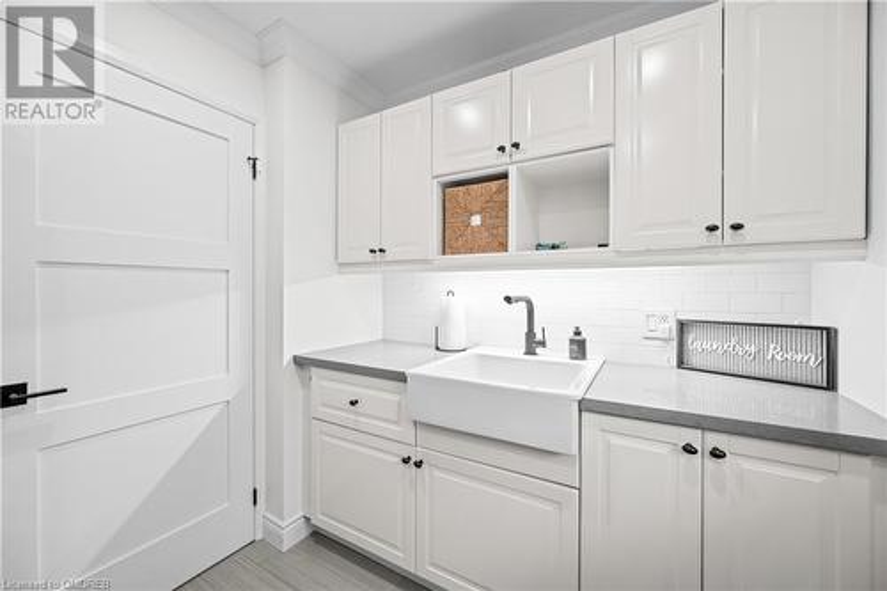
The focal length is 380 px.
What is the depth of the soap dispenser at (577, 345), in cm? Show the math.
Edge pixels: (577, 326), (577, 360)
Actual size ≈ 16.4 cm
Size in the image = 360 − 326 = 34 px
Depth = focal length × actual size / size in the image = 380 × 16.4 / 34 = 183.3 cm
